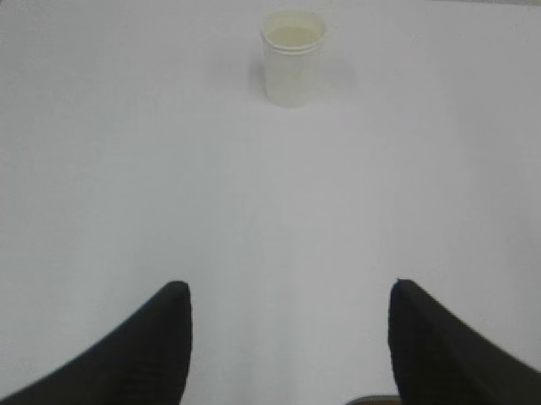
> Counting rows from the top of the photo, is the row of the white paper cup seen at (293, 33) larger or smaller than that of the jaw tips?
smaller
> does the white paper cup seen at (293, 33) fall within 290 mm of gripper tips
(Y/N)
N
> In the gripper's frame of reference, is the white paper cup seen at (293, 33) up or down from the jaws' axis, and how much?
70 mm up
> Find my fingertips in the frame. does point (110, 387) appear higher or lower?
lower
